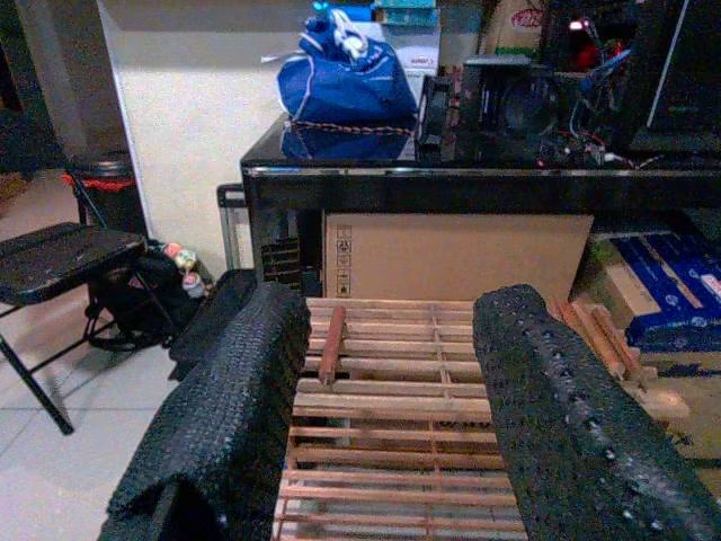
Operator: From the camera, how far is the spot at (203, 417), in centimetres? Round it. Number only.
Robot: 6
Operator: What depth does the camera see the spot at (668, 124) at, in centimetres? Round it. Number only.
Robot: 65
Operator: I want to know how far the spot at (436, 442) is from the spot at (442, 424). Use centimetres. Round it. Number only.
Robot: 3
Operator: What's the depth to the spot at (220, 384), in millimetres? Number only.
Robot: 65
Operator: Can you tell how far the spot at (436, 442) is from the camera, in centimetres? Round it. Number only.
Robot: 73
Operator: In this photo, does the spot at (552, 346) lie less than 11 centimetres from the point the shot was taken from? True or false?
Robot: True.
